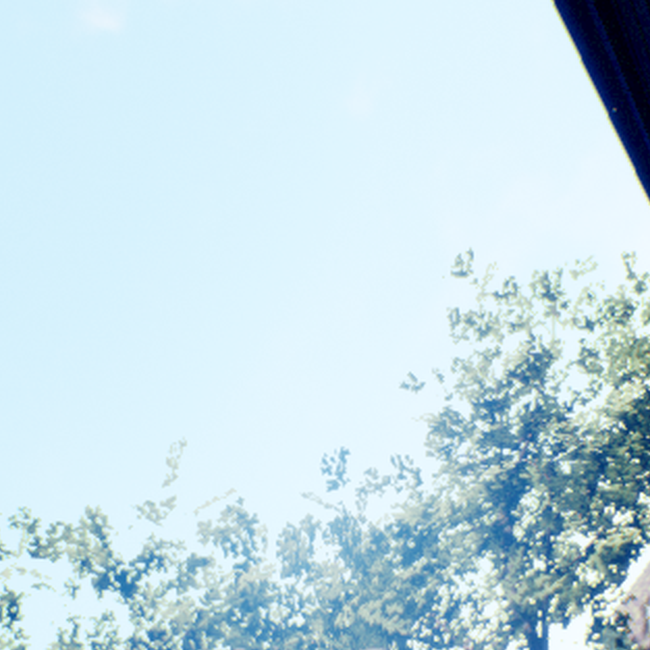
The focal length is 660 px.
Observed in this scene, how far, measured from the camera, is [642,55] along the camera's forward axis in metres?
7.23

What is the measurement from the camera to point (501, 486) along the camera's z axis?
570 inches

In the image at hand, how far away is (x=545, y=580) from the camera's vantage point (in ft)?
37.3

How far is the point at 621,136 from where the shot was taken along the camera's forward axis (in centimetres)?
802

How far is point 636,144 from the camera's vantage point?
8192 millimetres

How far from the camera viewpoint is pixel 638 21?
22.3ft

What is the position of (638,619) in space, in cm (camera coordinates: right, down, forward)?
(2241, 2122, 4358)

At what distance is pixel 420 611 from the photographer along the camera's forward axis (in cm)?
1535

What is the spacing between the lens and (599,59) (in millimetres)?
7013

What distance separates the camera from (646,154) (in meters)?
8.46

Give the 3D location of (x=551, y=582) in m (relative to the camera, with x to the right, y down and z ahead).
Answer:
(4.17, 4.79, 11.38)
